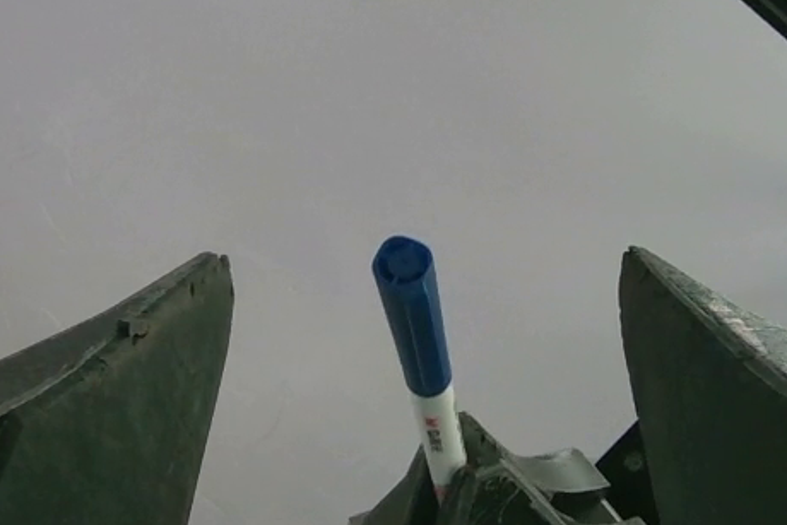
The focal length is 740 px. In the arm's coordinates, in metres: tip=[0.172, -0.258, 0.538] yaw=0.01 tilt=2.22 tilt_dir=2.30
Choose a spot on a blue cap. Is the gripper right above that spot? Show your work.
Blue cap: pixel (402, 265)
Spot straight below the gripper: (418, 272)
Gap right in the picture ~ -0.003 m
Gap up in the picture ~ -0.003 m
Picture right, in the arm's axes = (cos(yaw), sin(yaw)) = (cos(0.01), sin(0.01)) = (1.000, 0.010)
Picture up, in the arm's axes = (-sin(yaw), cos(yaw)) = (-0.010, 1.000)
Move = gap right * picture right + gap up * picture up = -0.003 * (1.000, 0.010) + (-0.003) * (-0.010, 1.000) = (-0.003, -0.003) m
Target = tip + move = (0.172, -0.258) + (-0.003, -0.003) = (0.169, -0.261) m
Length of the move = sqrt((-0.003)**2 + (-0.003)**2) = 0.004 m
Lined up (within 0.02 m)? 0.004 < 0.02, so yes
